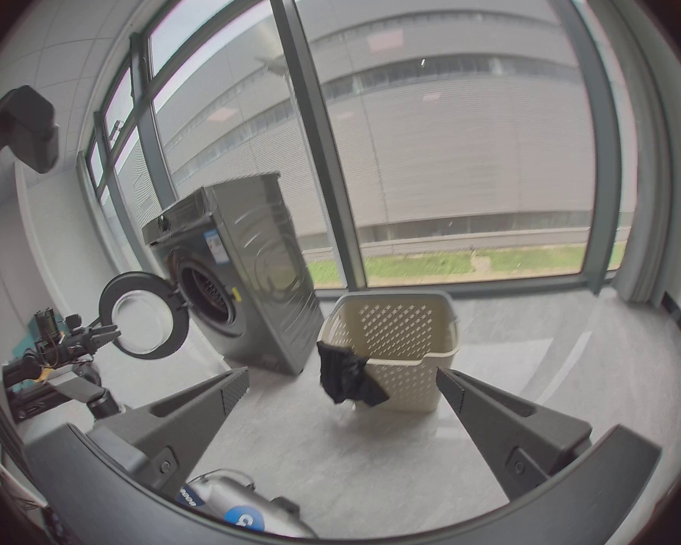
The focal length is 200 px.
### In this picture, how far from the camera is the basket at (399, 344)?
76.1 cm

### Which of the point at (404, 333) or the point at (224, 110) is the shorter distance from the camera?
the point at (404, 333)

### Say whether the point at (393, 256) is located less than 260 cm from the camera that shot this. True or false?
true

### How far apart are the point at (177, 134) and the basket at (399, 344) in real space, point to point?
206.8 cm

